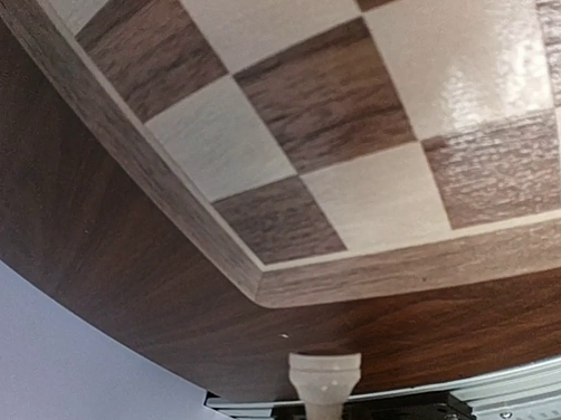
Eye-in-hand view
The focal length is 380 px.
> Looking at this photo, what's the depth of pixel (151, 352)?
32.4 cm.
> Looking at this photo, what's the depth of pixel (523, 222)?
8.2 cm.
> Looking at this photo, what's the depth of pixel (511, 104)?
6.3 cm.
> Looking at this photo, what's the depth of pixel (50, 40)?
8.0 cm.
